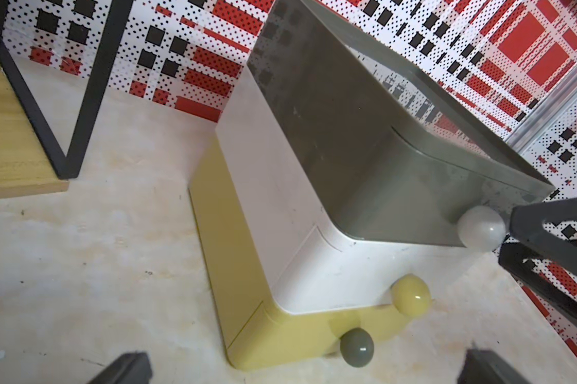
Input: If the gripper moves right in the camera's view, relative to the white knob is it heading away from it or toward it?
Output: toward it
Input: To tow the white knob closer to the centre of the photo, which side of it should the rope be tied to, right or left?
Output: left
